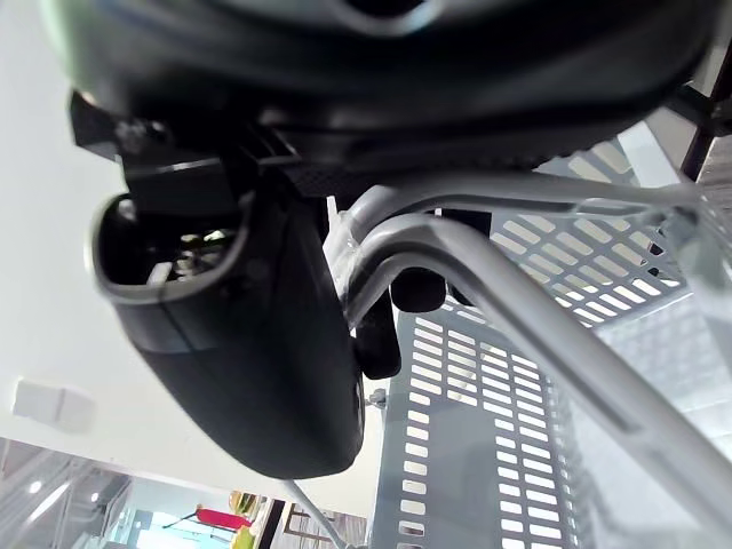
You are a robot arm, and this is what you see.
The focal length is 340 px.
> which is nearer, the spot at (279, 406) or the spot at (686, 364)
spot at (279, 406)
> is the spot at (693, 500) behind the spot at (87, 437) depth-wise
no
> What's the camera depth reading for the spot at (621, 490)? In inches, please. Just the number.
10.2
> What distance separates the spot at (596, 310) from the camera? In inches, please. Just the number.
11.3
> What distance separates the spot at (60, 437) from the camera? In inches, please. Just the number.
31.0
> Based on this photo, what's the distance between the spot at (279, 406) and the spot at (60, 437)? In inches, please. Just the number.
41.9
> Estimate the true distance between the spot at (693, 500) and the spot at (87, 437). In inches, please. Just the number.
42.4
